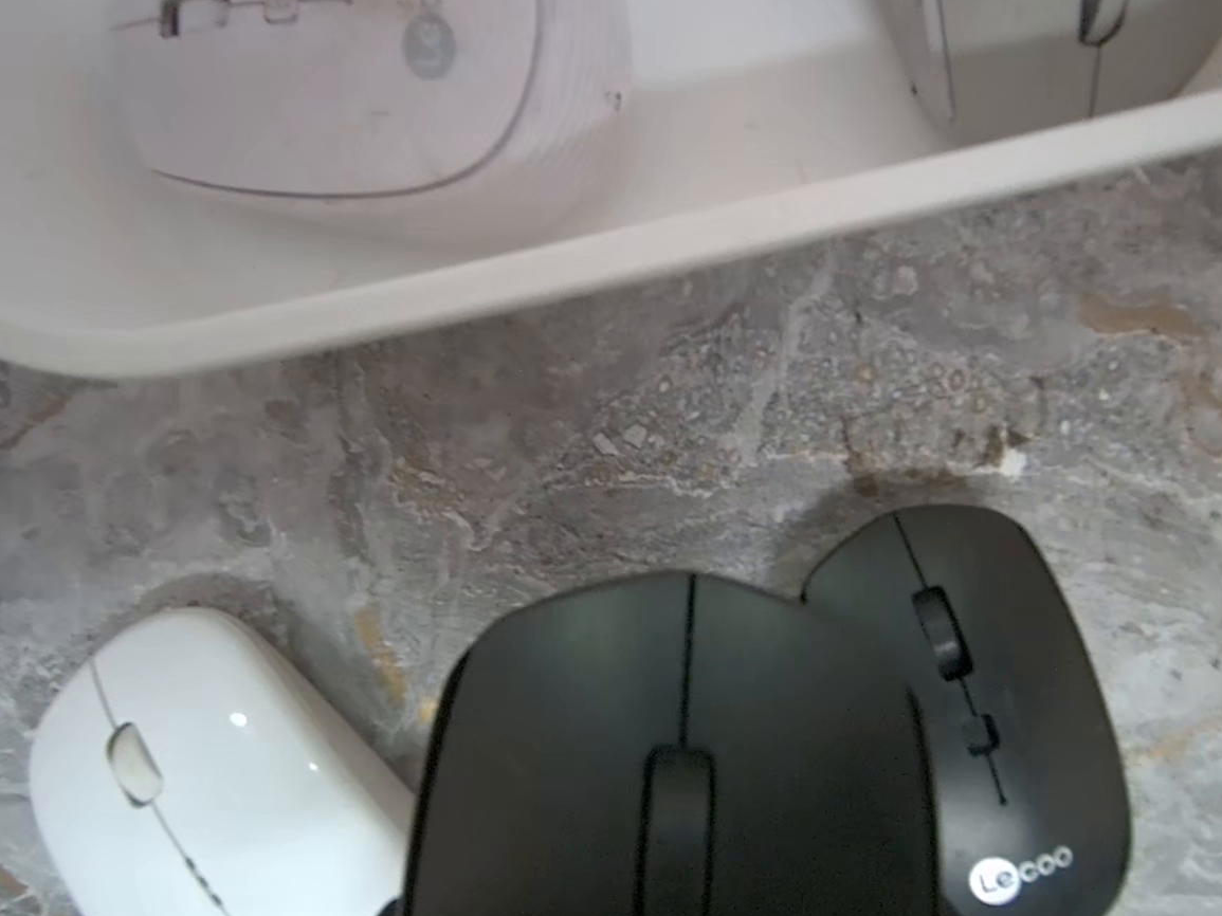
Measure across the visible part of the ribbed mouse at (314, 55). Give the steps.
Real size: about 9.6 cm
Opposite edges: (110, 55), (631, 55)
Size in pixels = 631 - 110 = 521 px
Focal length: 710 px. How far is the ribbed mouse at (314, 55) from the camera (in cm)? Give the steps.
Distance from the camera = focal length * real size / size in pixels = 710 * 9.6 / 521 = 13.1 cm
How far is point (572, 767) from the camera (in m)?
0.075
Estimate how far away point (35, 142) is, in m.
0.130
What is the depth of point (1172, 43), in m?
0.123
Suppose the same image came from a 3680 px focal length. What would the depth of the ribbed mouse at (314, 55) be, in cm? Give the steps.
Distance from the camera = focal length * real size / size in pixels = 3680 * 9.6 / 521 = 67.8 cm
